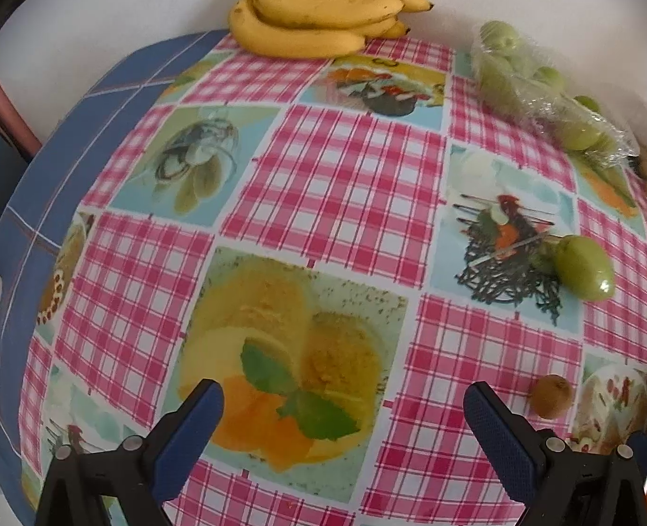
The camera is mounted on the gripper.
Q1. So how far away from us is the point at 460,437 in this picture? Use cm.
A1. roughly 11.9 cm

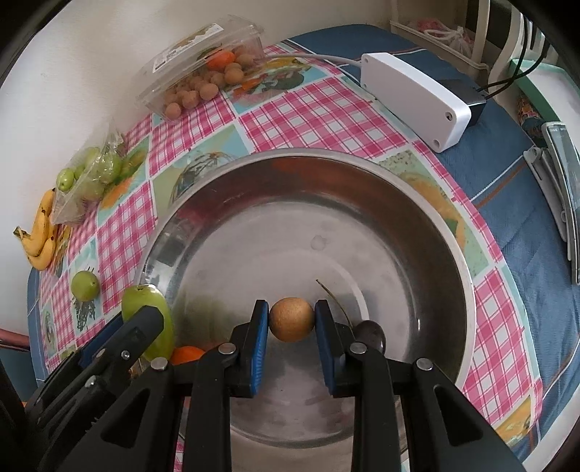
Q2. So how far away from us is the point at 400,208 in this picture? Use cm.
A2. roughly 12.1 cm

